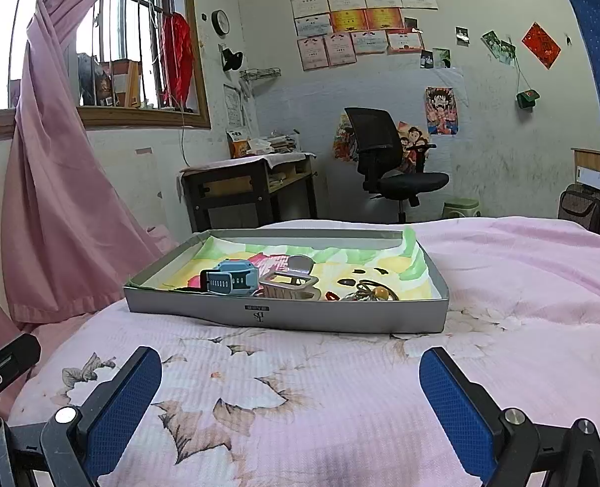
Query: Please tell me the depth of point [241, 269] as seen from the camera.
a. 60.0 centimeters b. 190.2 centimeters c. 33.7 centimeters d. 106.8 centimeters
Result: c
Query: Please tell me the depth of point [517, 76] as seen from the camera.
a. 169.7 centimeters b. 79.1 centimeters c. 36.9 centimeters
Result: a
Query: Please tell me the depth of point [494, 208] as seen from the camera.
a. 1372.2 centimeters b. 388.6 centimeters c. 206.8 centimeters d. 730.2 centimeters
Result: c
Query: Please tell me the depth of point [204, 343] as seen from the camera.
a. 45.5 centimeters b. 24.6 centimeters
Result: b
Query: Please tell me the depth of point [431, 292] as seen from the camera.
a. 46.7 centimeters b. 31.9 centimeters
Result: b
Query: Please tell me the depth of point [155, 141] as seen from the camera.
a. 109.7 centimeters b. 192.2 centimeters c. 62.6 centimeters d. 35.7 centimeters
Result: a
